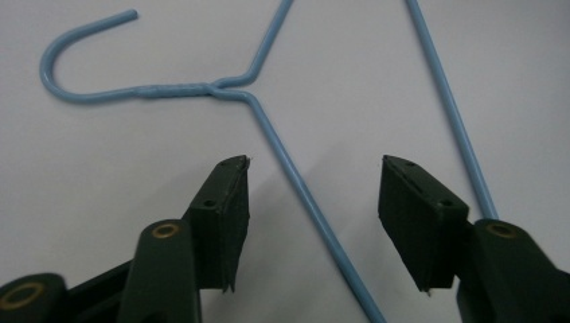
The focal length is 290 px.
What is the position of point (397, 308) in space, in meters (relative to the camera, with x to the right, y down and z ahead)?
(0.043, 0.057, 0.112)

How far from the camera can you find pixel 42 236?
0.113 metres

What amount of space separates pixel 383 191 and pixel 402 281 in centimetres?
4.7

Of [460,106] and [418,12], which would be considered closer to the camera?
[460,106]

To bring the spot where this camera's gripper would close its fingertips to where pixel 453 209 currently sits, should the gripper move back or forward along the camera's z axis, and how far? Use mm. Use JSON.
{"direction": "back", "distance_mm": 46}

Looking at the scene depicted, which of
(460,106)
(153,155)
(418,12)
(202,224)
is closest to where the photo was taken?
(202,224)

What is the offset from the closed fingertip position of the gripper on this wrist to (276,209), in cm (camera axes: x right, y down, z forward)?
(-1.3, 1.3, 1.1)

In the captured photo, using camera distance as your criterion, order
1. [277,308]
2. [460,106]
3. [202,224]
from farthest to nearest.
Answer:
[460,106] → [277,308] → [202,224]

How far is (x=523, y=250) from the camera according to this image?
61 millimetres

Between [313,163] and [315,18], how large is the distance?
93mm

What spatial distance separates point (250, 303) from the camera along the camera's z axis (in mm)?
110

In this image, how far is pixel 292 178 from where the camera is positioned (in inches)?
5.10

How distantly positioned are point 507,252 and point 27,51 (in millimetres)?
212

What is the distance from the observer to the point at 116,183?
124 millimetres

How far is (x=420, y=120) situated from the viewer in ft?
0.488

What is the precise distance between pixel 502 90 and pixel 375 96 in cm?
7.3

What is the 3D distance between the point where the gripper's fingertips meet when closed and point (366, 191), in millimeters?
33

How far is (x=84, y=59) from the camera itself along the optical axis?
14.8 centimetres

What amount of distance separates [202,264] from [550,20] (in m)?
0.249

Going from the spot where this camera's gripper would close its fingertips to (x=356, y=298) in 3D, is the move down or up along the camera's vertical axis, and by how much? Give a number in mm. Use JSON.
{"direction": "down", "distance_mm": 45}

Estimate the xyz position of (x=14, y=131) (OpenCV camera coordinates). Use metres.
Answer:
(-0.122, -0.014, 0.130)

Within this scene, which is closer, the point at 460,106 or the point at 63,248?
the point at 63,248

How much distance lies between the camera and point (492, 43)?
17.4 cm

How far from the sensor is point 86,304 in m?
0.057

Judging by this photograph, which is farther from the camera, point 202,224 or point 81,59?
point 81,59

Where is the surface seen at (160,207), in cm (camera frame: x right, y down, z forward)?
(-5.2, 1.9, 12.1)

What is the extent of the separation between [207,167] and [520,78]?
0.179 meters
